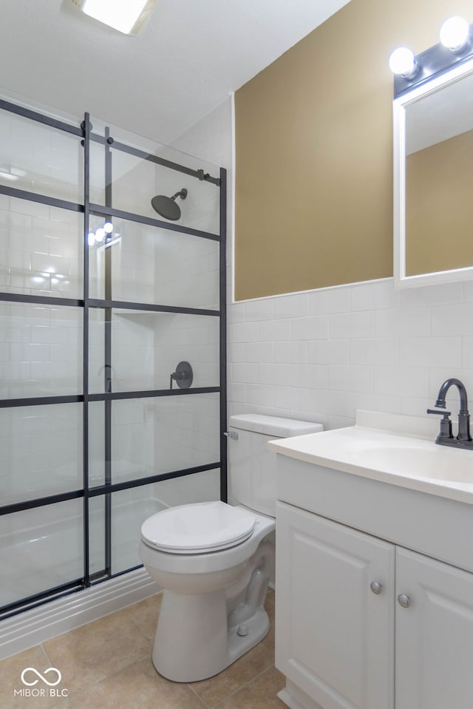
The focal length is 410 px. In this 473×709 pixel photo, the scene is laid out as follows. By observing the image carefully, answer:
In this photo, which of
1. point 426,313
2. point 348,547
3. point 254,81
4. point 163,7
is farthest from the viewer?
point 254,81

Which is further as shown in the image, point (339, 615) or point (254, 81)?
point (254, 81)

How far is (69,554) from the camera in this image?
5.94 feet

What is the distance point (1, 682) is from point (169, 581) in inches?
27.4

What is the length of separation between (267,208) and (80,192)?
89 cm

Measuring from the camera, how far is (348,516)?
1.09 metres

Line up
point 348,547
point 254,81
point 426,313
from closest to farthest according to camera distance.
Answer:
point 348,547 < point 426,313 < point 254,81

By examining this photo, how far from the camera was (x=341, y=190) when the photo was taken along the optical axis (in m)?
1.72

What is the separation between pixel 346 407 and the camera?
170 cm

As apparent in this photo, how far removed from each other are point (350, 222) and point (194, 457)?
4.61 feet

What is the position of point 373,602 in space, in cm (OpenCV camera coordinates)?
(35, 62, 103)

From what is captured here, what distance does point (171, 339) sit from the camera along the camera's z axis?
2.12 metres

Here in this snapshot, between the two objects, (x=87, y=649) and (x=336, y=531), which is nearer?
(x=336, y=531)

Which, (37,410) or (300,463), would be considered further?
(37,410)

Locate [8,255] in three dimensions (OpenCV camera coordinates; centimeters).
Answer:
(-94, -41, 169)

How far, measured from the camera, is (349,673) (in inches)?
42.6

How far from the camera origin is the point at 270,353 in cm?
204

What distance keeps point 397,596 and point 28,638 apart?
4.69 feet

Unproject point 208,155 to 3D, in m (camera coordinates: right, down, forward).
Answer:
(-0.17, -1.20, 2.46)

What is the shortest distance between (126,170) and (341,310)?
3.95ft

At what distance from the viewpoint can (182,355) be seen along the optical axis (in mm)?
2174

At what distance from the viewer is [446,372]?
1391 mm

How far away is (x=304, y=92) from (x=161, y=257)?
1020 mm
